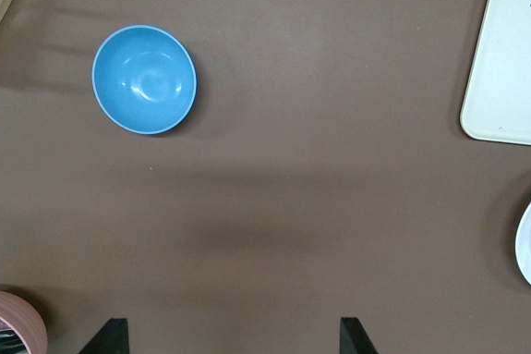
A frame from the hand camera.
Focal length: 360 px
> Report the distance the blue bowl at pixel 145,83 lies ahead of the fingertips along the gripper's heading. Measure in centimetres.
Estimated 34.5cm.
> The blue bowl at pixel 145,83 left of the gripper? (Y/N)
Y
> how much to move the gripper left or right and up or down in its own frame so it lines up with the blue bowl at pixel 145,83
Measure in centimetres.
The gripper should go 14.6cm left and 17.9cm up.
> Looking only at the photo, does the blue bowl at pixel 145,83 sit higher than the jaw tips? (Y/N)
Y.
